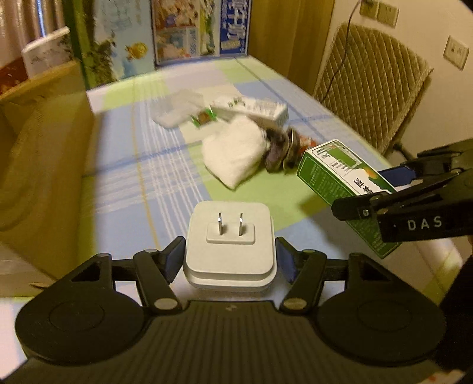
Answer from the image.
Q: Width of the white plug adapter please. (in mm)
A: 55 mm
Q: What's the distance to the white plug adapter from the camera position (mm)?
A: 129 mm
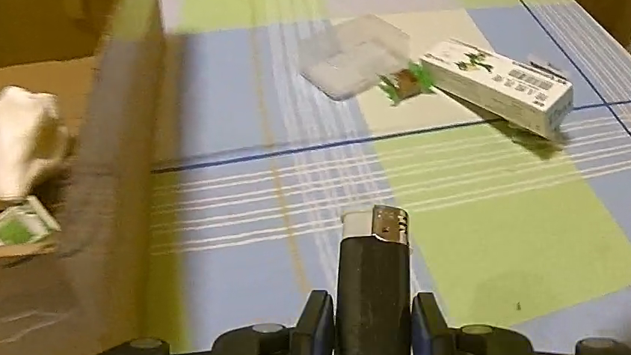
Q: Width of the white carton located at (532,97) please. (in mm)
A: 46 mm
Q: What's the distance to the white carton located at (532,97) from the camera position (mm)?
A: 394 mm
